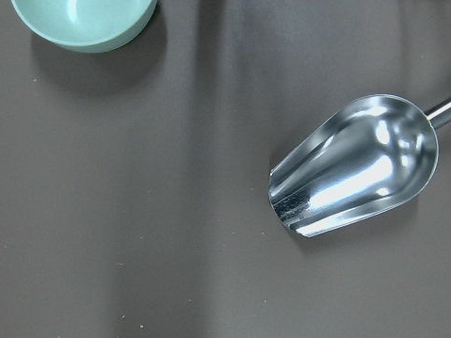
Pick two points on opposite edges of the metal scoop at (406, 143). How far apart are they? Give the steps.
Actual span ≈ 8.5 cm
Endpoints: (386, 95), (424, 186)
Apparent span = √((424 − 386)² + (186 − 95)²) = 99 px
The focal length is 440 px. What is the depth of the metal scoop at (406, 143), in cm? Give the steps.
Distance = focal length × actual span / apparent span = 440 × 8.5 / 99 = 37.8 cm
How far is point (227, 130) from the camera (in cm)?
41.7
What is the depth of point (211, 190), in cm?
41.4
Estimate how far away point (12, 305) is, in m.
0.414
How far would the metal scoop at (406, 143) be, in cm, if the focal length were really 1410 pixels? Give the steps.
Distance = focal length × actual span / apparent span = 1410 × 8.5 / 99 = 121.1 cm
